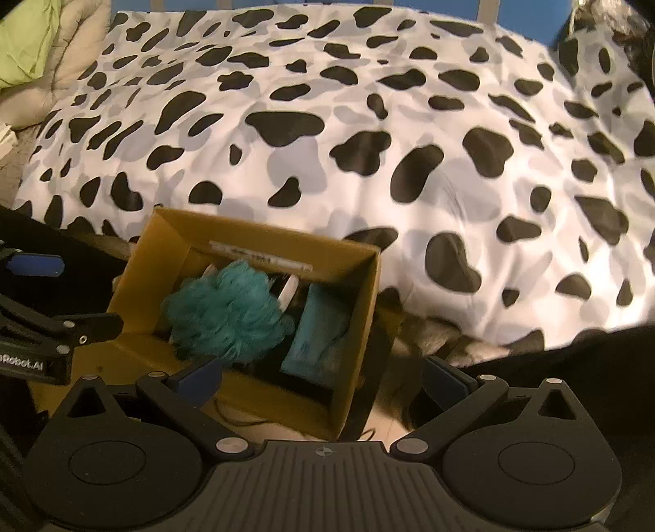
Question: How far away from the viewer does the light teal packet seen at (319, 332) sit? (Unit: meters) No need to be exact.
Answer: 0.35 meters

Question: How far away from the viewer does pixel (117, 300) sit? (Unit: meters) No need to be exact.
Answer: 0.28 meters

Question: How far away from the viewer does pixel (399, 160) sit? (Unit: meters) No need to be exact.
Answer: 0.32 meters

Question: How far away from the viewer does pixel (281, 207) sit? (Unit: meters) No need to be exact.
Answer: 0.33 meters

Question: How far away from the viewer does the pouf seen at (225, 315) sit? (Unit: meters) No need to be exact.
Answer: 0.28 meters

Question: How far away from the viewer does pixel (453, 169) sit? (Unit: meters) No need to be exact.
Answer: 0.30 meters

